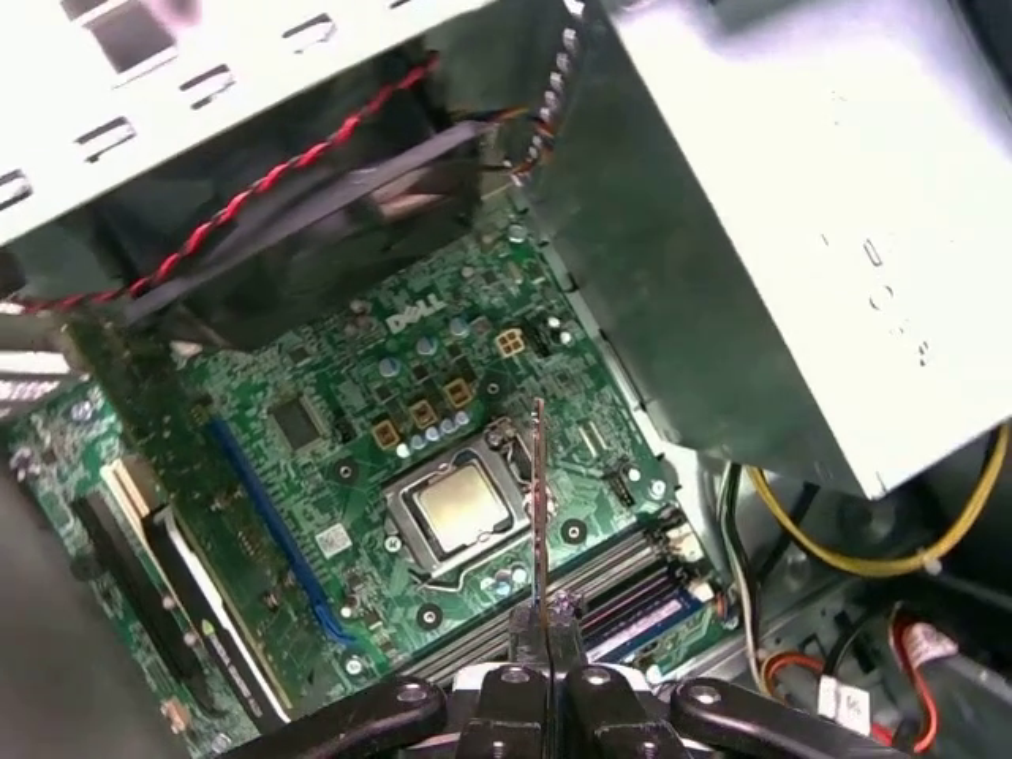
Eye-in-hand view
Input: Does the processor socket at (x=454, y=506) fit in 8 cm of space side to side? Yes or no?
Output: Yes
